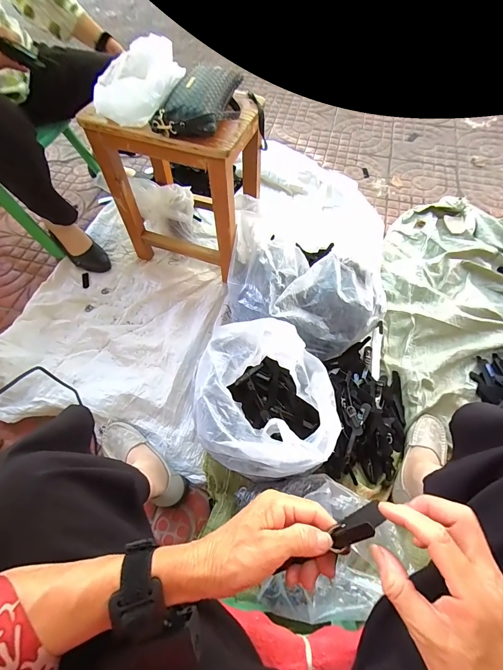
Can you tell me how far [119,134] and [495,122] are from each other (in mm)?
1419

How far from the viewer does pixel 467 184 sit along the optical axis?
107.2 centimetres

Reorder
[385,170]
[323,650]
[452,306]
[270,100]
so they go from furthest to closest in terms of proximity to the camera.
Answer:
[270,100] > [385,170] > [452,306] > [323,650]

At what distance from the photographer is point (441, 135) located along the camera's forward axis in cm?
118.0

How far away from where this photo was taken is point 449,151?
114.5 cm

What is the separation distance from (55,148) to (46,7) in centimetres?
45.8

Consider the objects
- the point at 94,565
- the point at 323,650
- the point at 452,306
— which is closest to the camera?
the point at 94,565

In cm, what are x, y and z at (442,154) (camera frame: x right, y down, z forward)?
(71.1, -67.3, 113.6)

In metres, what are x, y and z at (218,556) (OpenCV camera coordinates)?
(-0.024, 0.163, 0.225)

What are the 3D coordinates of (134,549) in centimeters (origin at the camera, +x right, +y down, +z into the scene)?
(-9.0, 16.5, 23.4)

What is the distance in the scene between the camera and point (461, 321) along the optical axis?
0.773 m

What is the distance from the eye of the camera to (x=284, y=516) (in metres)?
0.247

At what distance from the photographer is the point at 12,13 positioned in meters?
0.701

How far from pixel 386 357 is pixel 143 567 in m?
0.689

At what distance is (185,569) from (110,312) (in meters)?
0.721

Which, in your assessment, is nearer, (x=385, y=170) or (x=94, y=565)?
(x=94, y=565)

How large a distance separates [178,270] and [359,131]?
0.948 meters

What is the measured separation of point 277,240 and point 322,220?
1.000 feet

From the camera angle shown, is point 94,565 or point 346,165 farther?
point 346,165

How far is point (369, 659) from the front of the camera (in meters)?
0.342

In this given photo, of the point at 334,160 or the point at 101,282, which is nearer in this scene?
the point at 101,282

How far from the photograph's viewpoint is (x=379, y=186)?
1.075 m

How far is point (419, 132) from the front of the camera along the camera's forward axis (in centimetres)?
119.4
